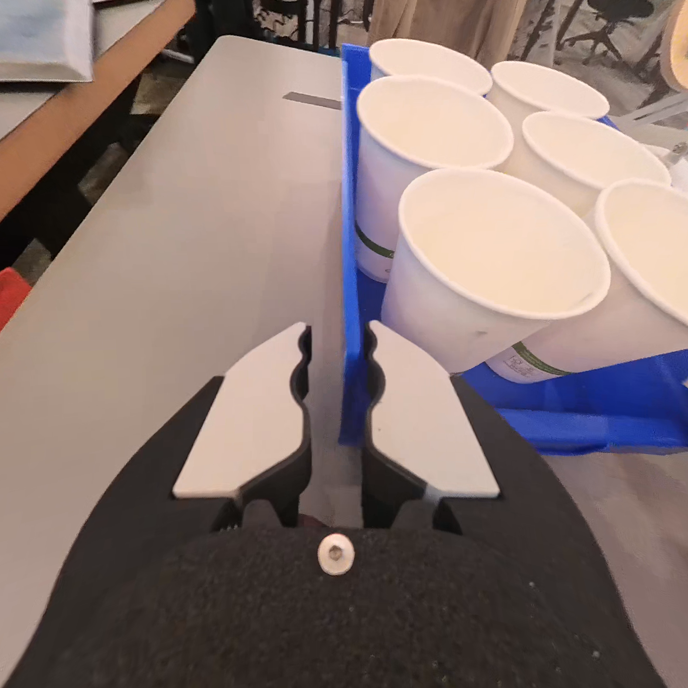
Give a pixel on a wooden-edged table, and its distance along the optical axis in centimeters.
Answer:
(44,147), 23.1 centimeters

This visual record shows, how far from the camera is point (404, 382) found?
91mm

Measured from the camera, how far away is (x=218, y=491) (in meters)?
0.062

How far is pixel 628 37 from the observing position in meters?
3.688

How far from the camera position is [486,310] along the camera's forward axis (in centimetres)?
10.8

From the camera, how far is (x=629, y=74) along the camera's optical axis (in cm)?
330.8

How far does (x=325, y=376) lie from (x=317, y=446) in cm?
4.7

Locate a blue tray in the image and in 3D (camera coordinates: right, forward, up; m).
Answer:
[349, 261], at (0.003, 0.134, 0.036)

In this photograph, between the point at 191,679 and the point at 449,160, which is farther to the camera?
the point at 449,160

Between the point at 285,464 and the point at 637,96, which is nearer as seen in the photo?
the point at 285,464

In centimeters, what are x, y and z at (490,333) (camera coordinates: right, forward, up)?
(5.9, 12.1, 0.4)

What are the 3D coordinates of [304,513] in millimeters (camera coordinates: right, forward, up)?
(-21, 160, -93)

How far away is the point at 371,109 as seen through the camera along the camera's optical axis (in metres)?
0.166

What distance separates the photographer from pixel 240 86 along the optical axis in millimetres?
395

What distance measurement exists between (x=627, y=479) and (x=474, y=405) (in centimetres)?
20.3

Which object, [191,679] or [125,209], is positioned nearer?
[191,679]

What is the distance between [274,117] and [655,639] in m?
0.539

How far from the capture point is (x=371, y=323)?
122 millimetres

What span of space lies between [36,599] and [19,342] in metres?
0.142

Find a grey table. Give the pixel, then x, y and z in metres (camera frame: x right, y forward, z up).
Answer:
(177, 261), at (-0.130, 0.233, 0.064)
